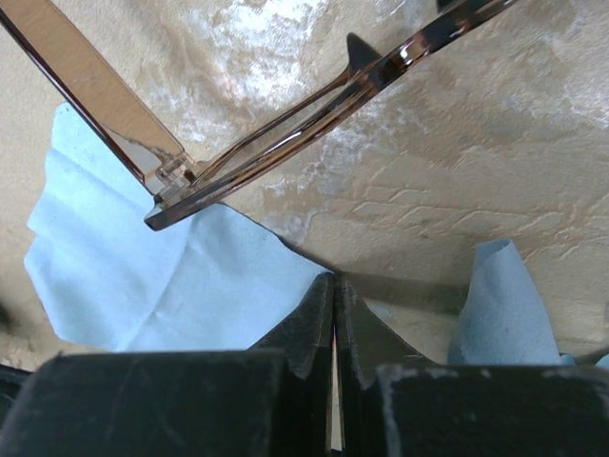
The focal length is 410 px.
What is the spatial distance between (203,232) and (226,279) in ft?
0.07

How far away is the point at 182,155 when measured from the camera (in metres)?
0.12

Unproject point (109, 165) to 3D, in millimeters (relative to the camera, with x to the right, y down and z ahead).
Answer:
(-71, -23, 157)

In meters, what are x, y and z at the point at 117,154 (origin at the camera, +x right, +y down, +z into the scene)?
(-0.045, -0.018, 0.105)

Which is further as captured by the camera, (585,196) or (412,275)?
(412,275)

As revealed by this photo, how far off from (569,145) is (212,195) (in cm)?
8.8

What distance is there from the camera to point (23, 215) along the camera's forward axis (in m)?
0.20

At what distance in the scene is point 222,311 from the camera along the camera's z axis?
7.19 inches

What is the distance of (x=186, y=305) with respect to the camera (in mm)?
189

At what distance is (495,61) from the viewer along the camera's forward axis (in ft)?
0.31

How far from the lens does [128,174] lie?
0.16 meters

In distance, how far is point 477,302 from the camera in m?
0.11

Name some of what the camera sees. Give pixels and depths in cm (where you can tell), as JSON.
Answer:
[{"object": "flat light blue cloth", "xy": [156, 276], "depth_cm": 18.4}, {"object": "brown sunglasses", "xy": [308, 106]}]

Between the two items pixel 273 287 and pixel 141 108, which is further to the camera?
pixel 273 287

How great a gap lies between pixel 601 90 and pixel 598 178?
23 mm

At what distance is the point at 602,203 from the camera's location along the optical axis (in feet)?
0.34

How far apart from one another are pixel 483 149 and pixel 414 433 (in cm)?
9.4

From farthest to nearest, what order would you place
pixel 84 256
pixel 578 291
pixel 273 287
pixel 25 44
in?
pixel 84 256, pixel 273 287, pixel 578 291, pixel 25 44
